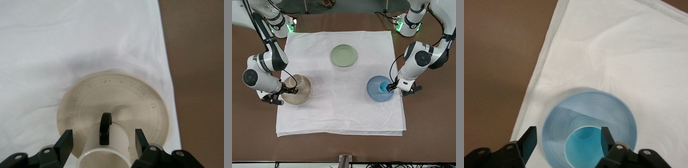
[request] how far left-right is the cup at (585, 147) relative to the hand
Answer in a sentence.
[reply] Taken left-right from the claw, the cup at (585, 147) is located 2.6 centimeters to the right.
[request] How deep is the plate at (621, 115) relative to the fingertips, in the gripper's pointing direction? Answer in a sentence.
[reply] The forward distance from the fingertips along the gripper's pointing direction to the plate at (621, 115) is 12.4 centimeters.
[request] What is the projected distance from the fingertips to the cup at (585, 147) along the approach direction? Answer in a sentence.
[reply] The approach depth from the fingertips to the cup at (585, 147) is about 10.0 centimeters.
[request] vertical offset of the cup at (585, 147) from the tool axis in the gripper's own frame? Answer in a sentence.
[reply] Looking through the wrist camera, the vertical separation between the gripper's forward line and the cup at (585, 147) is 7.0 centimeters down.
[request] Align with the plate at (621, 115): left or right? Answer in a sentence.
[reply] To center on the plate at (621, 115), the arm must translate right.
